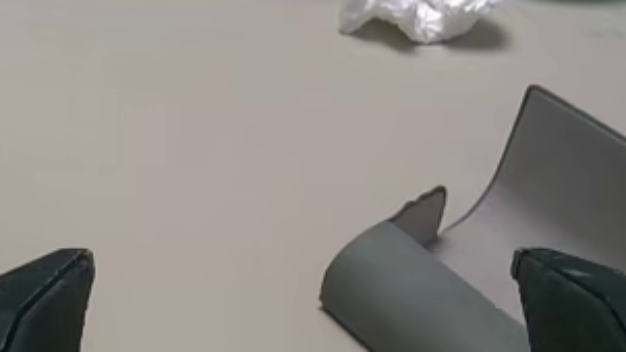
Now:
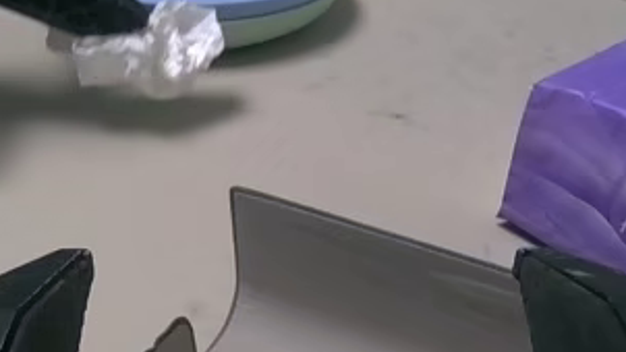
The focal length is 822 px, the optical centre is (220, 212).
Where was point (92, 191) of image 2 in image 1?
[364, 63]
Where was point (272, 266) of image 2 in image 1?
[536, 172]
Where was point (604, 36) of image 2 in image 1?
out of view
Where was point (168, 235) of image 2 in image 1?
[428, 122]
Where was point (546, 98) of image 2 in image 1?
out of view
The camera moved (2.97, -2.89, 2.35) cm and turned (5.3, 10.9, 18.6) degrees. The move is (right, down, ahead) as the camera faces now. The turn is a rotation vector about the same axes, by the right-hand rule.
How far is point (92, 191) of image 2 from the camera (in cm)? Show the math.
Match in image 1: (364, 63)
Lens distortion: small
Corrected for the turn = (364, 63) rotated by (-5.3, -10.9, -18.6) degrees = (166, 128)
Disparity in x = 166 - 92 = 74 px
Pixels from centre = 166 - 220 = -54 px
Depth = (focal length * move right - pixels from centre * move ahead) / disparity = (822 * 2.97 - (-54) * 2.35) / 74 = (2441.34 - (-126.9)) / 74 = 2568.24 / 74 = 34.7 cm
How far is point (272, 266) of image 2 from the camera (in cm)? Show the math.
Match in image 1: (536, 172)
Lens distortion: small
Corrected for the turn = (536, 172) rotated by (-5.3, -10.9, -18.6) degrees = (353, 178)
Disparity in y = 178 - 266 = -88 px
Pixels from centre = 178 - 212 = -34 px
Depth = (focal length * move down - pixels from centre * move ahead) / disparity = (822 * (-2.89) - (-34) * 2.35) / (-88) = (-2375.58 - (-79.9)) / (-88) = -2295.68 / (-88) = 26.1 cm
